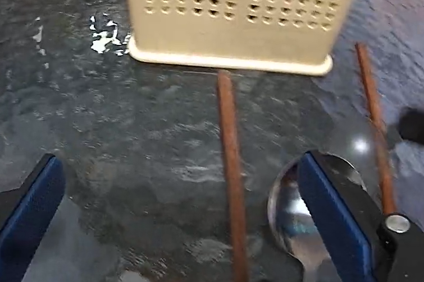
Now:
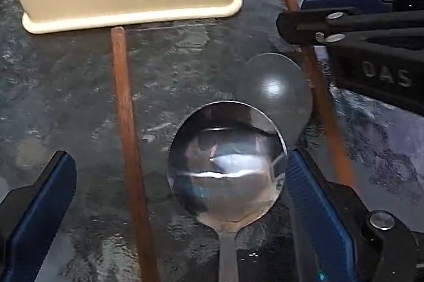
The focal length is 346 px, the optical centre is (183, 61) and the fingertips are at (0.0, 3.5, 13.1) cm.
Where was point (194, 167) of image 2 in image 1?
[293, 207]
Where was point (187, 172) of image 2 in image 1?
[288, 211]
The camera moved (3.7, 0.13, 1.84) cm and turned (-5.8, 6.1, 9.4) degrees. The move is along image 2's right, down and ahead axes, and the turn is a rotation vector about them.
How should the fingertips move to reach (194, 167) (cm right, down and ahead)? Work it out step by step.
Same point in image 1: (293, 207)
Lens distortion: too large to triangulate
Depth ≈ 11.9 cm
Right of the camera ≈ 0.4 cm
Down from the camera ≈ 3.8 cm
From the fingertips = (right, down, depth) - fingertips = (0.4, 3.8, 11.9) - (0.0, 3.5, 13.1) = (0.4, 0.3, -1.2) cm
Is that point where the fingertips would close? yes
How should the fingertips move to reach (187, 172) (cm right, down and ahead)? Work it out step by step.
Same point in image 1: (288, 211)
Lens distortion: too large to triangulate
Depth ≈ 11.9 cm
Right of the camera ≈ 0.2 cm
Down from the camera ≈ 4.0 cm
From the fingertips = (right, down, depth) - fingertips = (0.2, 4.0, 11.9) - (0.0, 3.5, 13.1) = (0.2, 0.5, -1.2) cm
Is that point where the fingertips would close? yes
